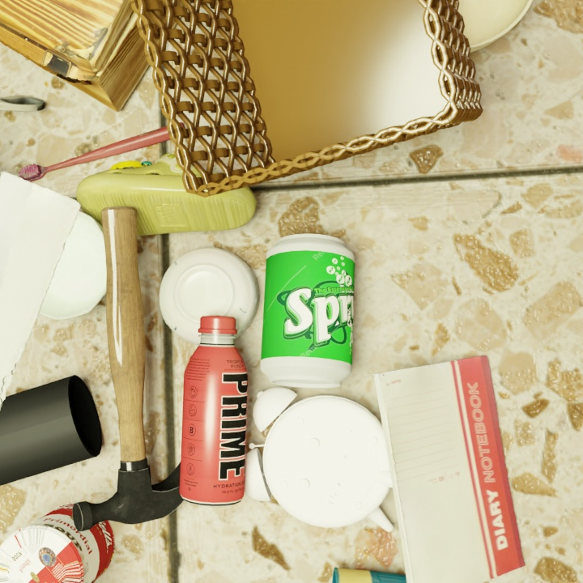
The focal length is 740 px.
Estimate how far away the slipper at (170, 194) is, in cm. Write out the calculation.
Opposite edges: (77, 199), (250, 189)
Physical size across the line of sight: about 17.9 cm
Size in the image = sqrt((250 - 77)^2 + (199 - 189)^2) = 173 px
Distance = focal length * physical size / size in the image = 740 * 17.9 / 173 = 76.6 cm
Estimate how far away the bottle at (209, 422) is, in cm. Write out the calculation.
Opposite edges: (219, 315), (212, 505)
Physical size across the line of sight: about 18.3 cm
Size in the image = sqrt((219 - 212)^2 + (505 - 315)^2) = 190 px
Distance = focal length * physical size / size in the image = 740 * 18.3 / 190 = 71.3 cm
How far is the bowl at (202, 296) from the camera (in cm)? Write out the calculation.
Opposite edges: (158, 296), (258, 296)
Physical size across the line of sight: about 10.4 cm
Size in the image = 258 - 158 = 100 px
Distance = focal length * physical size / size in the image = 740 * 10.4 / 100 = 77.0 cm
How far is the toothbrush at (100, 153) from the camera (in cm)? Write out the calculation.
Opposite edges: (19, 176), (168, 131)
Physical size across the line of sight: about 16.9 cm
Size in the image = sqrt((168 - 19)^2 + (176 - 131)^2) = 156 px
Distance = focal length * physical size / size in the image = 740 * 16.9 / 156 = 80.2 cm
